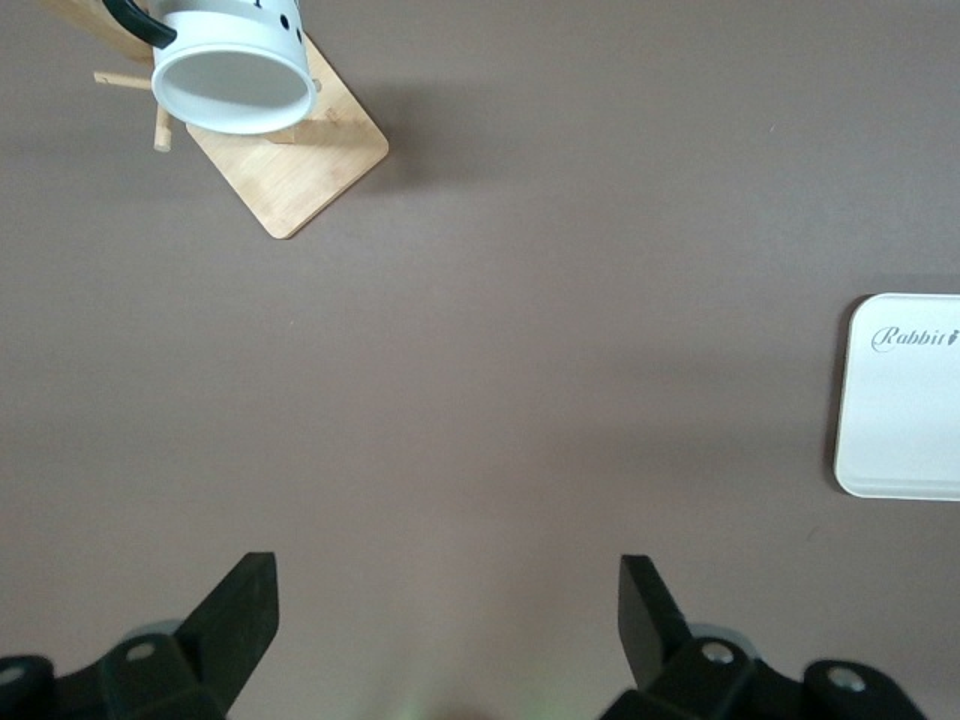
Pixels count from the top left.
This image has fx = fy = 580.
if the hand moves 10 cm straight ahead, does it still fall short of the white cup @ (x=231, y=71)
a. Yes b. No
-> a.
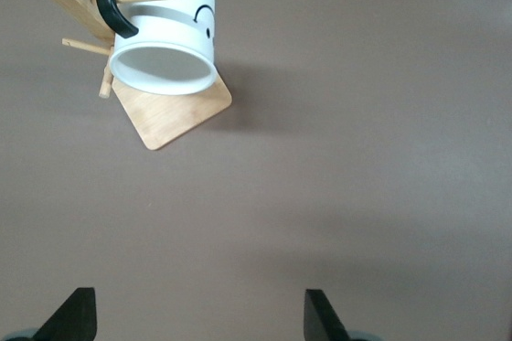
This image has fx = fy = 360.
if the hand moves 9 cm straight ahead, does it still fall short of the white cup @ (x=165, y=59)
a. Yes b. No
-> a.
